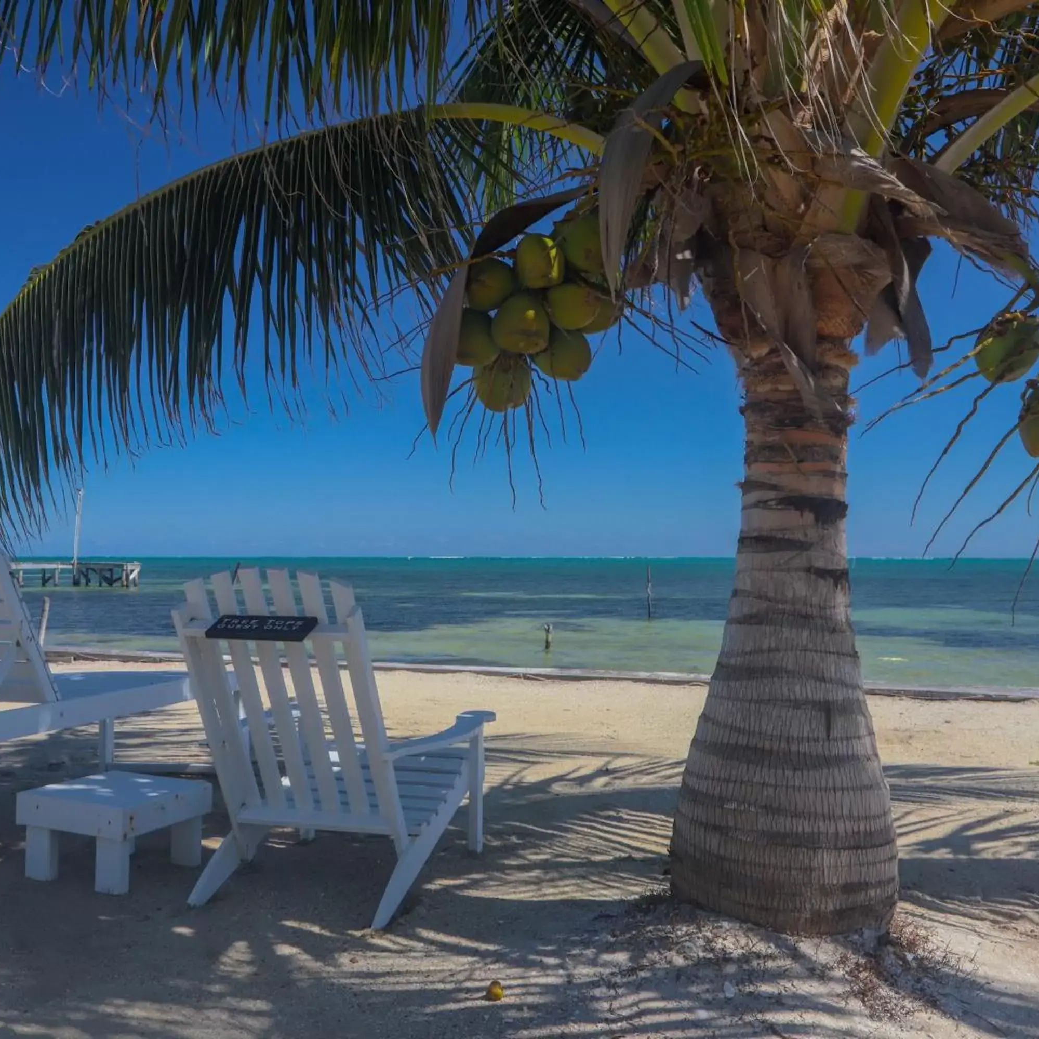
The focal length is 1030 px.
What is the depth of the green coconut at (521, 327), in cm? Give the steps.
Edges: (521, 291), (521, 354)
Physical size ≈ 13.9 cm
Apparent size = 354 - 291 = 63 px
Distance from the camera = focal length * physical size / apparent size = 1030 * 13.9 / 63 = 227.3 cm
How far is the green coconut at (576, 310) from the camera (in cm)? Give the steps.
Edges: (546, 299), (605, 299)
Physical size ≈ 13.2 cm
Apparent size = 605 - 546 = 59 px
Distance from the camera = focal length * physical size / apparent size = 1030 * 13.2 / 59 = 230.4 cm
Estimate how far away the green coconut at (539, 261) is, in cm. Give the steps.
Edges: (539, 233), (539, 289)
Physical size ≈ 12.3 cm
Apparent size = 289 - 233 = 56 px
Distance from the camera = focal length * physical size / apparent size = 1030 * 12.3 / 56 = 226.2 cm
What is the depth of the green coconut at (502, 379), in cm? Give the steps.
Edges: (502, 352), (502, 413)
Physical size ≈ 14.2 cm
Apparent size = 413 - 352 = 61 px
Distance from the camera = focal length * physical size / apparent size = 1030 * 14.2 / 61 = 239.8 cm
